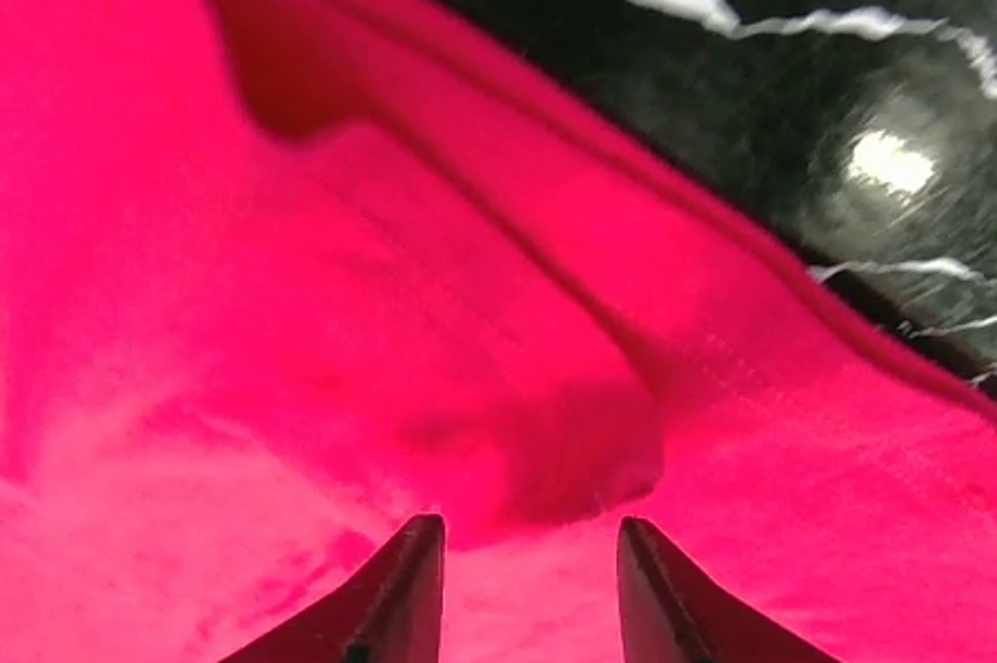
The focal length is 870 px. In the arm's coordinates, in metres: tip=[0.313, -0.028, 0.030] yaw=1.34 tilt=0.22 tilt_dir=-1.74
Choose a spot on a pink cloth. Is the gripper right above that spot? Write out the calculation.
Pink cloth: pixel (230, 265)
Going straight down, the gripper lands at: (549, 459)
Error right in the image ≈ -0.052 m
Error up in the image ≈ 0.038 m
Image right, in the arm's axes = (cos(yaw), sin(yaw)) = (cos(1.34), sin(1.34)) = (0.229, 0.973)
Image up, in the arm's axes = (-sin(yaw), cos(yaw)) = (-0.973, 0.229)
Move = error right × image right + error up × image up = -0.052 × (0.229, 0.973) + 0.038 × (-0.973, 0.229) = (-0.049, -0.042) m
Goal = tip + move = (0.313, -0.028) + (-0.049, -0.042) = (0.264, -0.070) m
Length of the move = √((-0.049)² + (-0.042)²) = 0.065 m
Lined up (within 0.02 m)? 0.065 ≥ 0.02, so no
